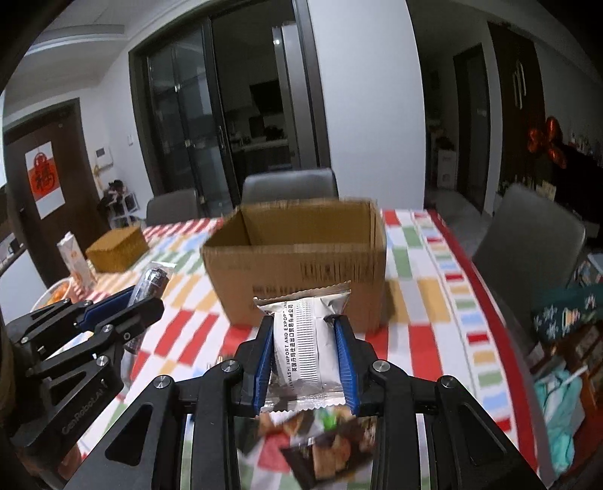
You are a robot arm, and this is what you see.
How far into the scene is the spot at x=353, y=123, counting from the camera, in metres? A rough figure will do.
1.2 m
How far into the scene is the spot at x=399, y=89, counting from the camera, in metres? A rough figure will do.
1.0 m
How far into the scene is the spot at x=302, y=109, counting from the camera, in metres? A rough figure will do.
1.3 m
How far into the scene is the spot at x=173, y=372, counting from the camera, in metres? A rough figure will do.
0.3 m
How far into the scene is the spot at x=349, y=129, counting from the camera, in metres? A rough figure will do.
1.2 m
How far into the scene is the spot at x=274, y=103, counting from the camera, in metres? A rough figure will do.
3.0 m
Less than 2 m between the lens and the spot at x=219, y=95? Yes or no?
yes
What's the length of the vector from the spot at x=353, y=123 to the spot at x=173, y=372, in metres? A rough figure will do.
1.4 m
